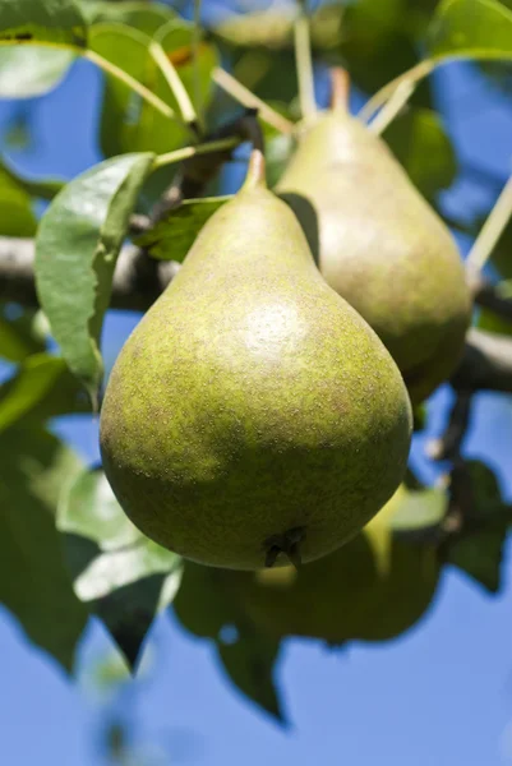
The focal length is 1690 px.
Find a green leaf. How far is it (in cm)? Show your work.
Pixel: (84, 255)
Edges: (72, 370), (105, 161)
Size in the image = sqrt((105 - 72)**2 + (370 - 161)**2) = 212 px
Actual size ~ 5.3 cm
Depth = focal length * actual size / size in the image = 1690 * 5.3 / 212 = 42.2 cm
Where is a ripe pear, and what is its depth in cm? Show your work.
Pixel: (254, 401)
Edges: (254, 152), (254, 566)
Size in the image = 566 - 152 = 414 px
Actual size ~ 9.0 cm
Depth = focal length * actual size / size in the image = 1690 * 9.0 / 414 = 36.7 cm
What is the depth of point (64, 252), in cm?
42.5
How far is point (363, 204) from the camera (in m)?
0.453
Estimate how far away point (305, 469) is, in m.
0.361
